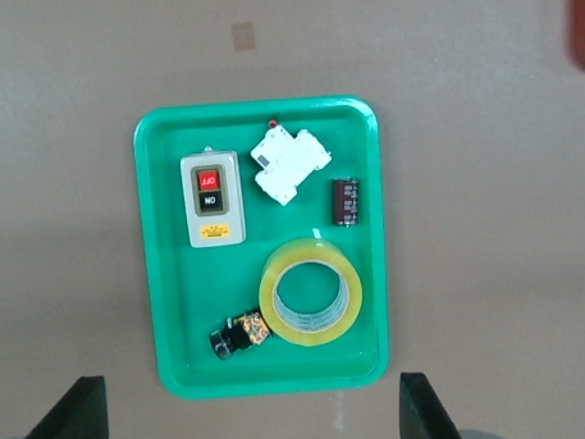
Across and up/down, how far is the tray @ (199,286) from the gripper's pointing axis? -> 9.3 centimeters left and 7.9 centimeters down.
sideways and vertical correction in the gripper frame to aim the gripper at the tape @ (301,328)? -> 2.6 centimeters right and 11.6 centimeters down.
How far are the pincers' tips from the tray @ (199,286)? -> Roughly 42.8 centimeters.
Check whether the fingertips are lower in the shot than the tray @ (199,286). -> Yes.
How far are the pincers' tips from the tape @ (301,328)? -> Roughly 39.1 centimeters.
